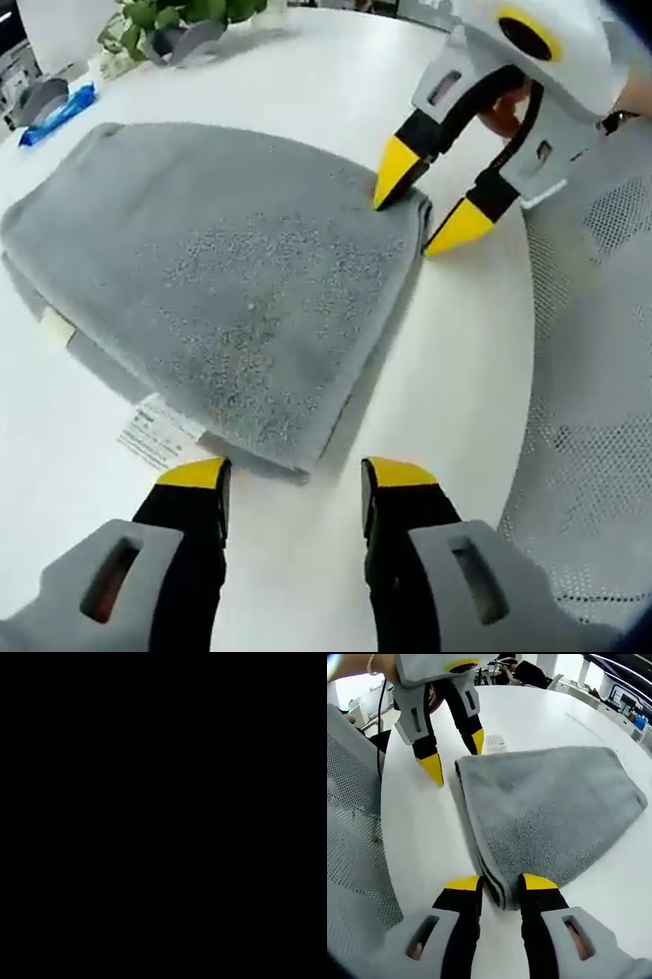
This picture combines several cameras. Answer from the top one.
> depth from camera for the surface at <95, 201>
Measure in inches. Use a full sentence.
The distance from the camera to the surface at <95, 201> is 5.7 in.
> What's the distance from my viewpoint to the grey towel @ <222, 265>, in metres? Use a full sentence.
The distance from the camera to the grey towel @ <222, 265> is 0.140 m.
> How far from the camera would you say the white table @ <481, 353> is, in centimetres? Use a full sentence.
The distance from the camera to the white table @ <481, 353> is 14.8 cm.
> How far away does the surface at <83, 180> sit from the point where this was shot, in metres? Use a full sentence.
The camera is separated from the surface at <83, 180> by 0.152 m.
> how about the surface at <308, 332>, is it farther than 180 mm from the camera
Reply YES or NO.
NO
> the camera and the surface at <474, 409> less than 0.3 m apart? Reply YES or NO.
YES
